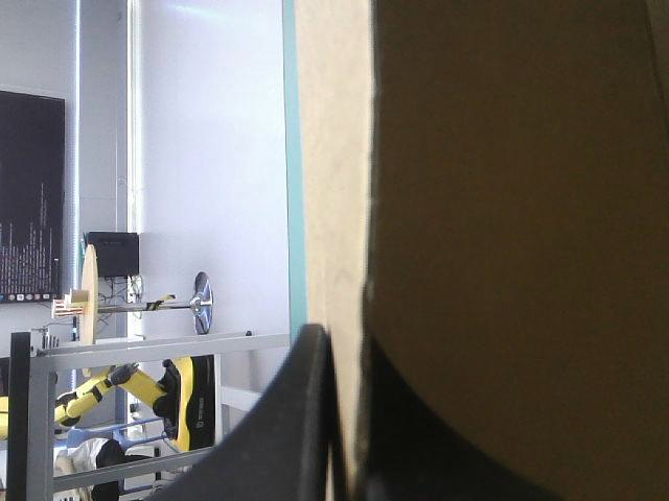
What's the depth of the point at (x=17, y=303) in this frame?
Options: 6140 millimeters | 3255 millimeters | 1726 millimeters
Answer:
3255 millimeters
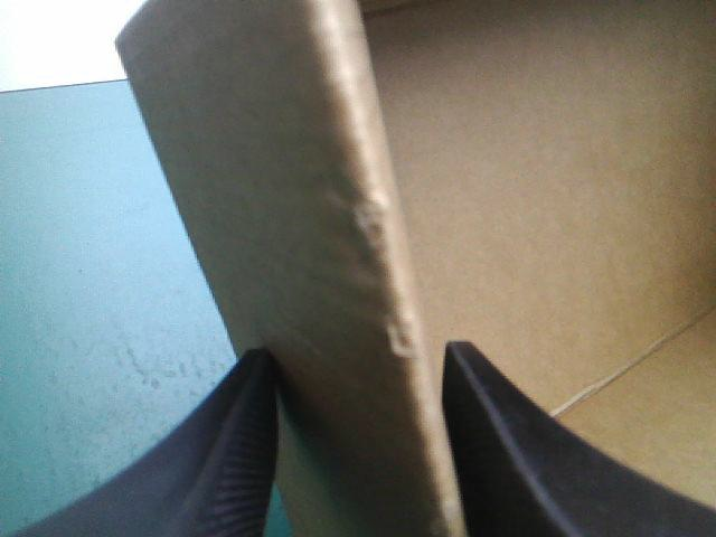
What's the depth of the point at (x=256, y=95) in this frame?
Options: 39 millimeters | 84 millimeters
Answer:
84 millimeters
